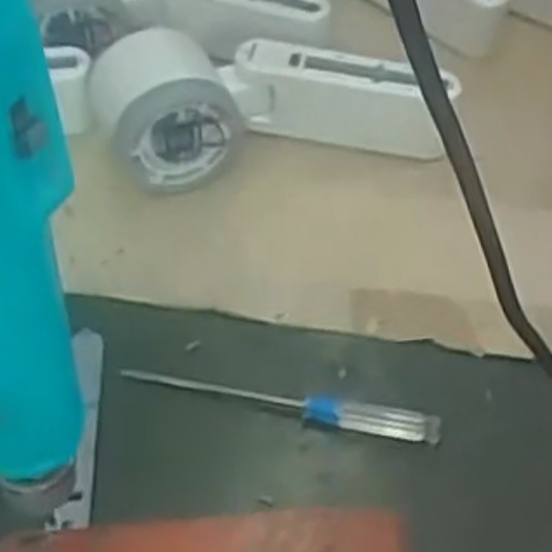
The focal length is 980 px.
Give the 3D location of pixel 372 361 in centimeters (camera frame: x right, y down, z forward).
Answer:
(3.9, 3.5, 39.9)

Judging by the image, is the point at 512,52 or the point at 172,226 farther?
the point at 512,52

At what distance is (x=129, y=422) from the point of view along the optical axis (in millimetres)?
388

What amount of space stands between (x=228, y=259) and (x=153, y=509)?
116mm

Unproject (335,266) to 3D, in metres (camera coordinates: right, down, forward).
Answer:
(0.026, -0.004, 0.430)

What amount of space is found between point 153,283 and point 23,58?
0.810 ft

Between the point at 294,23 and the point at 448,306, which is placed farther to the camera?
the point at 294,23

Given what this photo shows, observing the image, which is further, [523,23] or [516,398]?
[523,23]

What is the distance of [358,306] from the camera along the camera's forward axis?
41.7 centimetres

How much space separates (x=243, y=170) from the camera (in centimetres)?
46.6

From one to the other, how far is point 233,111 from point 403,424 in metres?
0.159

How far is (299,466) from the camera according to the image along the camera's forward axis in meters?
0.376

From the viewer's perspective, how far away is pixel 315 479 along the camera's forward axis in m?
0.373

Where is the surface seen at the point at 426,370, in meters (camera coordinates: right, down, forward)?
(0.061, 0.038, 0.396)

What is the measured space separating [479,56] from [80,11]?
20.4 cm

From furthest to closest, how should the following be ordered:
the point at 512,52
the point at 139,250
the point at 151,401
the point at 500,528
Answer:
the point at 512,52 > the point at 139,250 > the point at 151,401 > the point at 500,528

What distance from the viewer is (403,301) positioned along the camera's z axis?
1.365ft

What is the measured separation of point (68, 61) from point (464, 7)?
0.652ft

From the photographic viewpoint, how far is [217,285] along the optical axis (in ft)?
1.392

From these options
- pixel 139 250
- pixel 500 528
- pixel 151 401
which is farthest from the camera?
pixel 139 250

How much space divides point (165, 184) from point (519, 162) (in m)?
0.168

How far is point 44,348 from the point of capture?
246 mm

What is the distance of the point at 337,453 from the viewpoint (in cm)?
37.7
